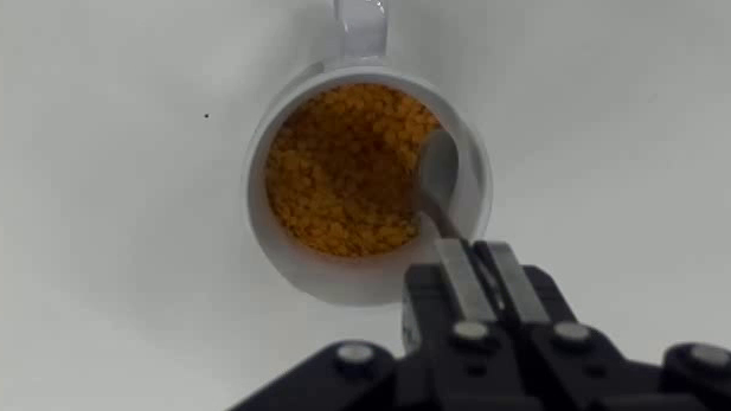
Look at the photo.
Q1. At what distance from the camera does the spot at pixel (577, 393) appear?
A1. 11.5 cm

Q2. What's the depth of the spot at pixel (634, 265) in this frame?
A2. 40.4 cm

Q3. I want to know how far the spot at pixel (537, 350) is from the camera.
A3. 12.6 cm

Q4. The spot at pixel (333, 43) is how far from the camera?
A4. 36.9 cm

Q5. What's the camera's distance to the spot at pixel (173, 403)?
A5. 40.6 cm

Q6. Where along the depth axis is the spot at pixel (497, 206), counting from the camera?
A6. 39.2 cm

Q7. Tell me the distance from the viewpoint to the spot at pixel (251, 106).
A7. 37.4 cm

